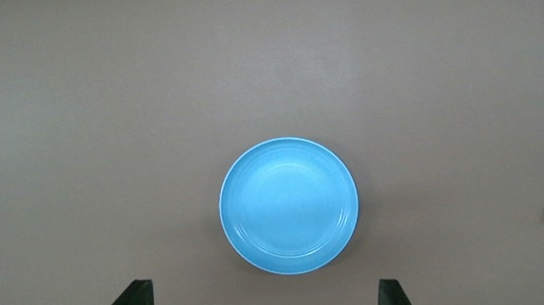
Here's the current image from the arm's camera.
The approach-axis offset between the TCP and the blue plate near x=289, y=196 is 39.2 cm.
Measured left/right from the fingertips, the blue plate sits 0.7 cm to the right.
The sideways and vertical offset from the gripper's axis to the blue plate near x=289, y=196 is 0.7 cm to the right and 4.9 cm down.
